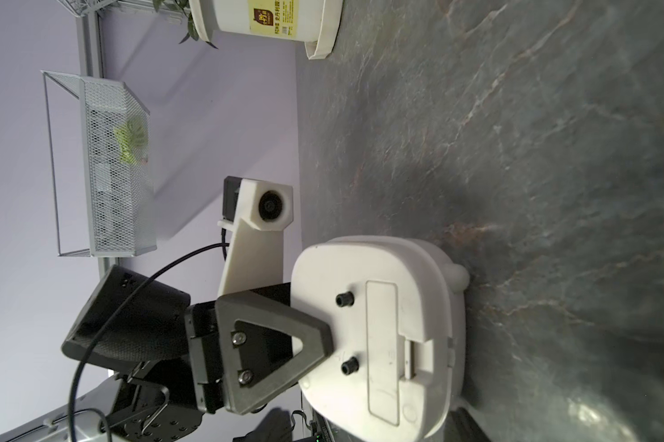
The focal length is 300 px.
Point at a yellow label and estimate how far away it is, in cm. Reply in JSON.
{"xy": [280, 15], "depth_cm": 31.9}
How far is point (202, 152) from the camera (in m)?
0.641
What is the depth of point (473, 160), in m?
0.134
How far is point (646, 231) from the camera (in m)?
0.076
